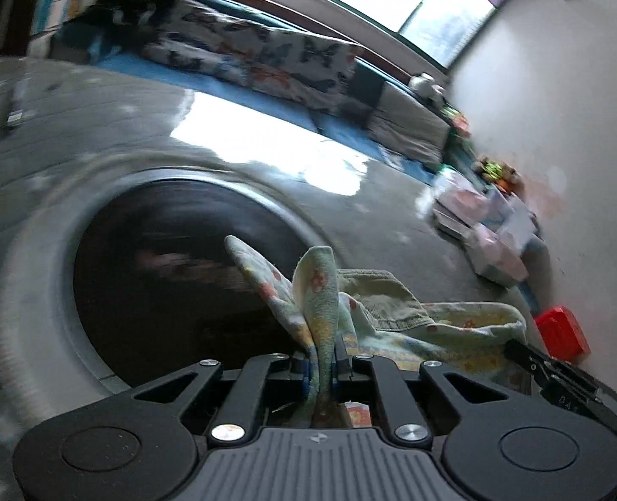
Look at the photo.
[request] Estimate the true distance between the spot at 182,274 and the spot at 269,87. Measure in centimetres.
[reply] 156.6 centimetres
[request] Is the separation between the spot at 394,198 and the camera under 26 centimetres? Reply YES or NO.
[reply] NO
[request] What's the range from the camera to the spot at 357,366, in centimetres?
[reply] 10.4 centimetres
